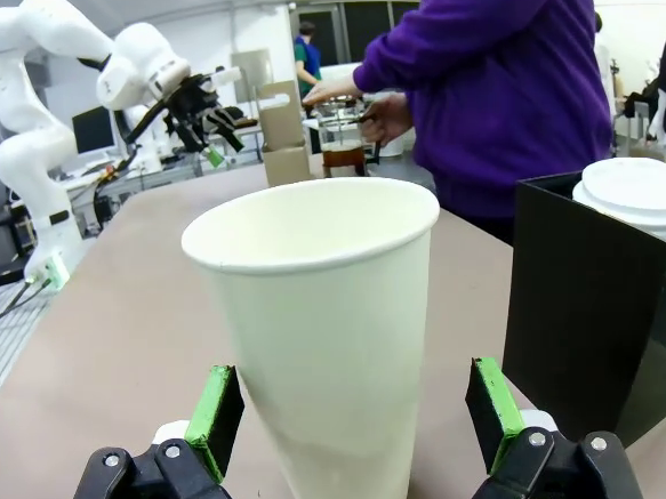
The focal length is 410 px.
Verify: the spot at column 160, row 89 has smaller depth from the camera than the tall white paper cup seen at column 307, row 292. no
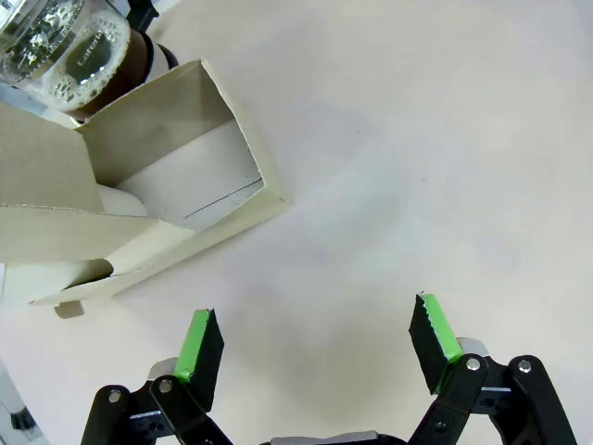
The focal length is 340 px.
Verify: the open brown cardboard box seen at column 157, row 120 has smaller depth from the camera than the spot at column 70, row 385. yes
